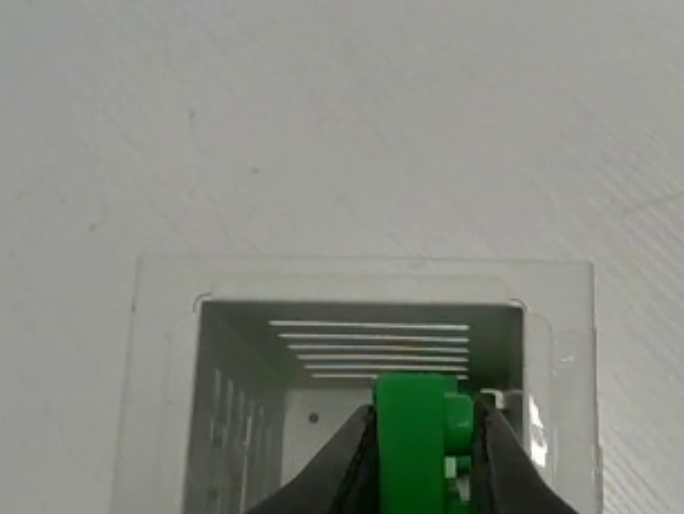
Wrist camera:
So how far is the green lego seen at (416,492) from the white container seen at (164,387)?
It comes to 95 mm.

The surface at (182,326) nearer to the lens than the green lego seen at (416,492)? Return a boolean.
false

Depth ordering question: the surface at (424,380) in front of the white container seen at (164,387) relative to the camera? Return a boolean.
true

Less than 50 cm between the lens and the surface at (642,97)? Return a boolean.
true

